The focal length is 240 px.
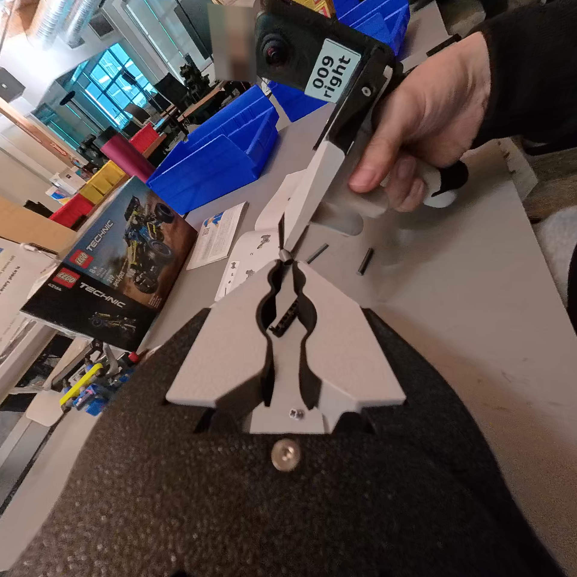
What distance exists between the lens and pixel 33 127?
15.993ft

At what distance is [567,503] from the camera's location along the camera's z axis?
0.106 metres

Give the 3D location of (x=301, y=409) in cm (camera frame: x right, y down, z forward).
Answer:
(1.1, 9.5, 19.0)

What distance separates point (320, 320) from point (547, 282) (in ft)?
0.538

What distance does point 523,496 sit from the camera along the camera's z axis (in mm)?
113

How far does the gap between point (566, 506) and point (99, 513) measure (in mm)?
176

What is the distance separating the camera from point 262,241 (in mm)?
323

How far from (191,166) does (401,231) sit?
1.446 ft

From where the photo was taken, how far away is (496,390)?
13.8 cm

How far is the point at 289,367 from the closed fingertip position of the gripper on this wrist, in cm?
10.6

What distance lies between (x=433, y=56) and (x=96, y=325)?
1.444 feet

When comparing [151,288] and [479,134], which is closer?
[479,134]

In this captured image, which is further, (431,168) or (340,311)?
(431,168)

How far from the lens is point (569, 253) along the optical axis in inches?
7.97

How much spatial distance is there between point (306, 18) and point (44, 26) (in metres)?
8.020

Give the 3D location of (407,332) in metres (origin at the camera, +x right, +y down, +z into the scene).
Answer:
(0.088, 0.033, 0.180)

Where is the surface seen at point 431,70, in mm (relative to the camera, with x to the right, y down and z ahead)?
(91, -139, 154)

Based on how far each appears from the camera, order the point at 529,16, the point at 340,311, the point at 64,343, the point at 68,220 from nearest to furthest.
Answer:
the point at 340,311
the point at 529,16
the point at 64,343
the point at 68,220

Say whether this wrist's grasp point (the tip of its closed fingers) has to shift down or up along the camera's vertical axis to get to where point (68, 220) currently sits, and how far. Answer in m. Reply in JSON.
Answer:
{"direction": "up", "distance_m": 0.388}

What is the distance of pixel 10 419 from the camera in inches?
83.76

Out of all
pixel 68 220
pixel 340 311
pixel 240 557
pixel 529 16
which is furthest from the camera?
pixel 68 220

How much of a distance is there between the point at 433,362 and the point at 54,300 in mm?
404

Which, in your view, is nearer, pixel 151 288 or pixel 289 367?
pixel 289 367

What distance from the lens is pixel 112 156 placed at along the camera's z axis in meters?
0.554

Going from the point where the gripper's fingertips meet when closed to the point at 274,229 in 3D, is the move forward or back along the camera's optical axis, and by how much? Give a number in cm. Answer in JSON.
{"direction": "forward", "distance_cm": 19.1}

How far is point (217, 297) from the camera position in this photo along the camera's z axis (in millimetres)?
334

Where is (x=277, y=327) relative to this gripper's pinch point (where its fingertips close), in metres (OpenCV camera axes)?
(-0.011, 0.053, 0.089)
